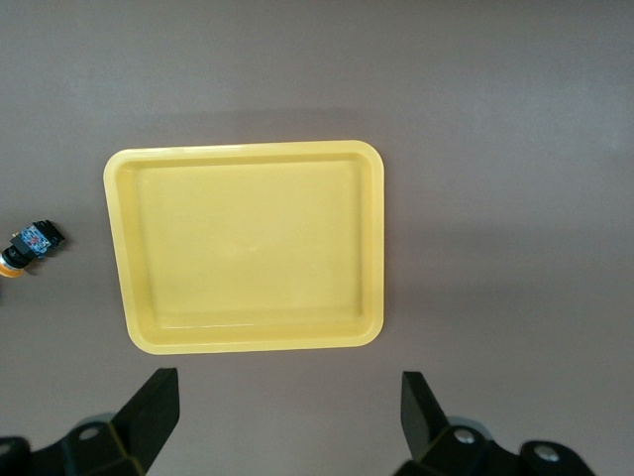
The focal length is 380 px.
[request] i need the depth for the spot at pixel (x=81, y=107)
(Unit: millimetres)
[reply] 462
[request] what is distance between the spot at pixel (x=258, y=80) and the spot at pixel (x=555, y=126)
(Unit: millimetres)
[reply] 374
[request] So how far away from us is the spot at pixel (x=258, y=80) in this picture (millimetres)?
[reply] 460
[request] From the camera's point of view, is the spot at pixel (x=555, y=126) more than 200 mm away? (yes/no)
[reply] Yes.
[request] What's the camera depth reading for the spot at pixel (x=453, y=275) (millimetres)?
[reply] 519
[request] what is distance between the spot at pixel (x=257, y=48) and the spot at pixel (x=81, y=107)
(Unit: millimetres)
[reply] 226
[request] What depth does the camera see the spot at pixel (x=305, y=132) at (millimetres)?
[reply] 474
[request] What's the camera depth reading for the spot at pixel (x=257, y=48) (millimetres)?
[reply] 452
